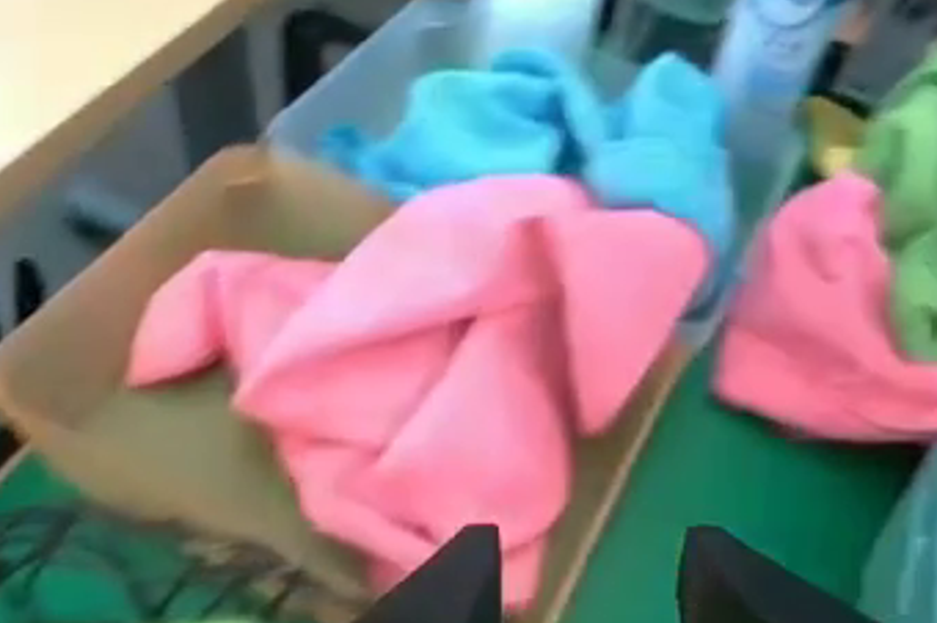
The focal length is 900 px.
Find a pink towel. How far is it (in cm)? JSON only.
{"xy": [431, 354], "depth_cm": 39.0}
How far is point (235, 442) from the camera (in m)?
0.425
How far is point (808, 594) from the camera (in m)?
0.083
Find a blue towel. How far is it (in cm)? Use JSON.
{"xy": [516, 117], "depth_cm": 45.2}
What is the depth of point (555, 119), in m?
0.452
